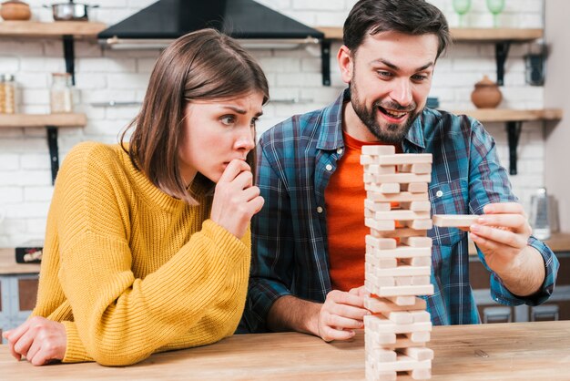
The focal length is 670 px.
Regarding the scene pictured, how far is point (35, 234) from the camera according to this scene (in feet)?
12.1

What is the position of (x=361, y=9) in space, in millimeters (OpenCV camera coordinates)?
(205, -488, 1800)

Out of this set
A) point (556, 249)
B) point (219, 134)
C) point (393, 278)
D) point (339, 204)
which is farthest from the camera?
point (556, 249)

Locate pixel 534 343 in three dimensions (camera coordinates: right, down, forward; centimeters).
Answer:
(54, 33, 143)

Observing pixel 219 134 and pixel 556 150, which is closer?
pixel 219 134

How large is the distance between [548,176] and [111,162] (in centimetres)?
333

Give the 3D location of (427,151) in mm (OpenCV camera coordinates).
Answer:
(414, -112, 1935)

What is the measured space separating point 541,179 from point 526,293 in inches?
107

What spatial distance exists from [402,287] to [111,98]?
9.57 ft

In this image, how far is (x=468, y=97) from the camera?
160 inches

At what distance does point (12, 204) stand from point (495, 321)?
2.67m

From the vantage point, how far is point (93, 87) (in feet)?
12.2

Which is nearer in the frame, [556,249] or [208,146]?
[208,146]

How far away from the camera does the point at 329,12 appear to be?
389cm

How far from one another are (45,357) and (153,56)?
8.93 ft

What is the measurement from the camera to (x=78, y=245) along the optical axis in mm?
1274

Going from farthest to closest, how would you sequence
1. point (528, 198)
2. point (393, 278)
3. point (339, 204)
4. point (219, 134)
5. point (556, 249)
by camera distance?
point (528, 198), point (556, 249), point (339, 204), point (219, 134), point (393, 278)

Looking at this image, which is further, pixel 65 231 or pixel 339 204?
pixel 339 204

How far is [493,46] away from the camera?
13.4ft

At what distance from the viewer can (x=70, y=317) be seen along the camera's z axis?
4.71 feet

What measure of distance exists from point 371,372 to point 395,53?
844 mm

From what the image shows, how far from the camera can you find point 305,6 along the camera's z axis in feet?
12.7

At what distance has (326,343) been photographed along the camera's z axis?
4.76 feet
